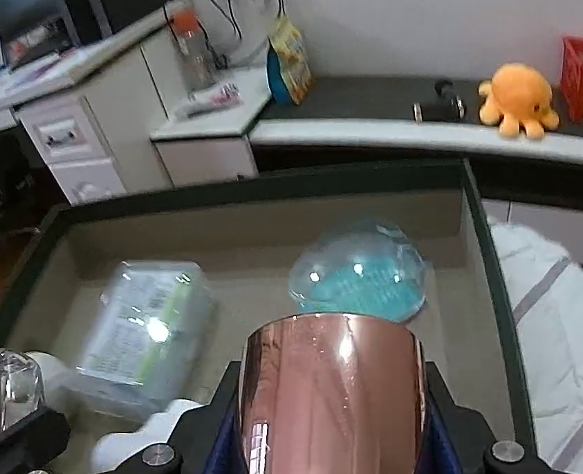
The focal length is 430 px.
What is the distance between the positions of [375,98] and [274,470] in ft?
3.612

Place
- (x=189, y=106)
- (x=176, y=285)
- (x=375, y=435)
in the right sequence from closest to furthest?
1. (x=375, y=435)
2. (x=176, y=285)
3. (x=189, y=106)

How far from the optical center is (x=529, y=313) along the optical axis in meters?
0.198

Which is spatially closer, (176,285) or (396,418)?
(396,418)

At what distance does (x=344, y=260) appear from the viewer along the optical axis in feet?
0.708

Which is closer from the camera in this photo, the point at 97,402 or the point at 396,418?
the point at 396,418

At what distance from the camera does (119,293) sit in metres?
0.230

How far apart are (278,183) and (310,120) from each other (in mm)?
847

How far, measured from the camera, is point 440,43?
105.6 cm

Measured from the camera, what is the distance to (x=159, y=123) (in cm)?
116.8

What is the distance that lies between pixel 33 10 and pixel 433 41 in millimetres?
1358

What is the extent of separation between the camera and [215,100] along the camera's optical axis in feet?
3.777

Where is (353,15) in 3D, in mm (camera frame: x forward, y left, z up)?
(1087, -163, 631)

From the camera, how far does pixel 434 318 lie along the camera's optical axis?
0.213m

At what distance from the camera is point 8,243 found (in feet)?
5.787

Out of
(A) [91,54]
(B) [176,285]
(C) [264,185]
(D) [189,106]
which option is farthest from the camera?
(D) [189,106]

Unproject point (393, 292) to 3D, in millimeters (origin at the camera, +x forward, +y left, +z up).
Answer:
(210, -51, -28)

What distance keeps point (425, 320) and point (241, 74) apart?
1.213m

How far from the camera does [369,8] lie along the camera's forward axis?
105.8 centimetres

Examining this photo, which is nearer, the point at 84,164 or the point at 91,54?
the point at 91,54

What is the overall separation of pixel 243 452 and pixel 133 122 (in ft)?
3.740

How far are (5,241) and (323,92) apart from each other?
1.664 meters

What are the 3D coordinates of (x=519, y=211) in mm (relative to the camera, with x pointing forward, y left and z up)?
(886, -522, 66)
